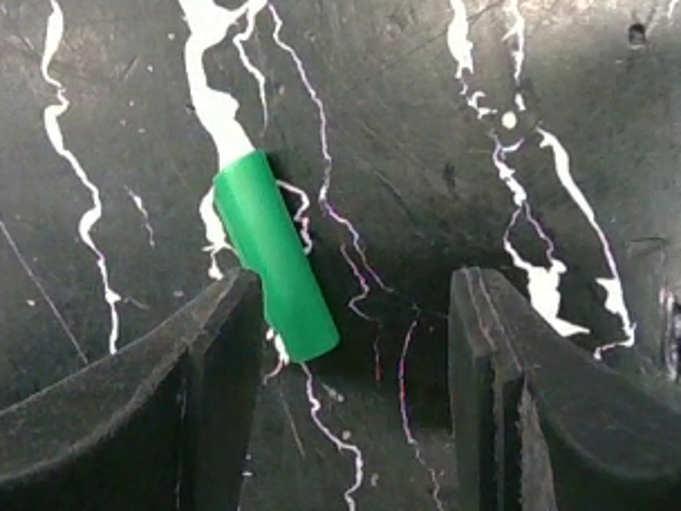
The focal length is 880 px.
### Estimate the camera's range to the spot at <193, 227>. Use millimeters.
Roughly 188 millimeters.

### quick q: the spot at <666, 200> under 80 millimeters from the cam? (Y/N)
N

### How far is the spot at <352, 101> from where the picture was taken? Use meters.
About 0.172 meters from the camera.

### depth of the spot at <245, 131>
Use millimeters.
180 millimeters from the camera.

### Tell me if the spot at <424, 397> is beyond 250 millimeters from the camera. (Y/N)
N

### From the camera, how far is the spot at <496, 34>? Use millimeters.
The camera is 161 millimeters from the spot at <496, 34>.

